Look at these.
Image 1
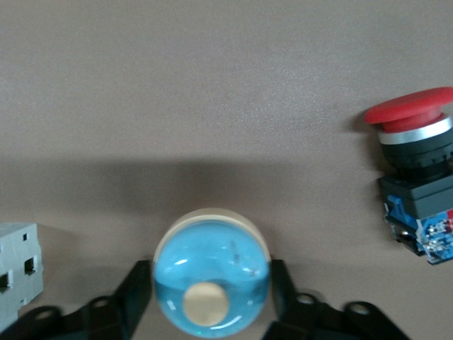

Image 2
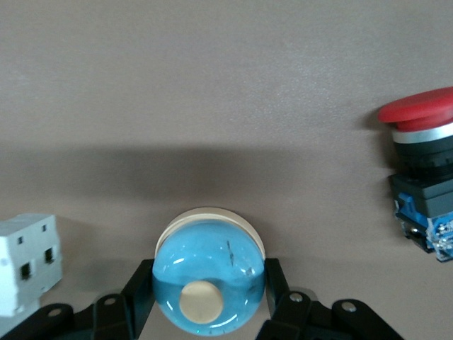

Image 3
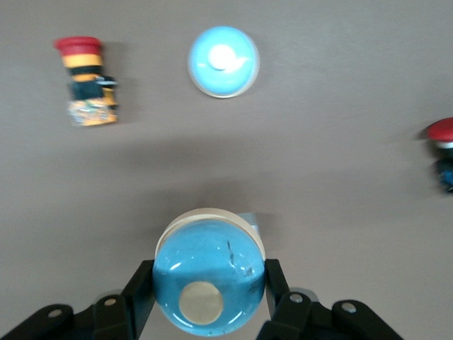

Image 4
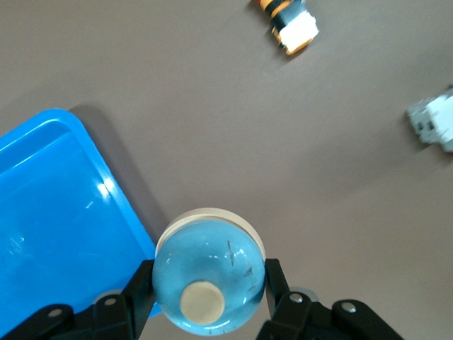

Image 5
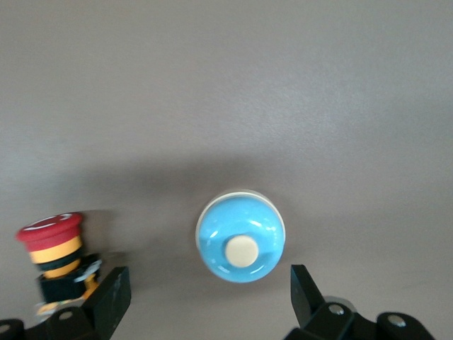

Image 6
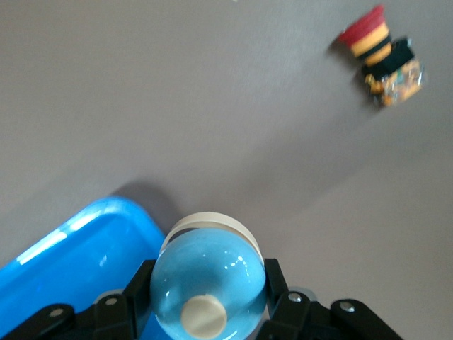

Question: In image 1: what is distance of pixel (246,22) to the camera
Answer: Looks like 142 millimeters.

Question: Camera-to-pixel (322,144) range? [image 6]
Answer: The camera is 263 millimeters from pixel (322,144).

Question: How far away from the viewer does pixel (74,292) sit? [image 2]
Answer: Pixel (74,292) sits about 171 millimeters away.

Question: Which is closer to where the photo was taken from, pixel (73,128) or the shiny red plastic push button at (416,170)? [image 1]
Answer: The shiny red plastic push button at (416,170) is nearer.

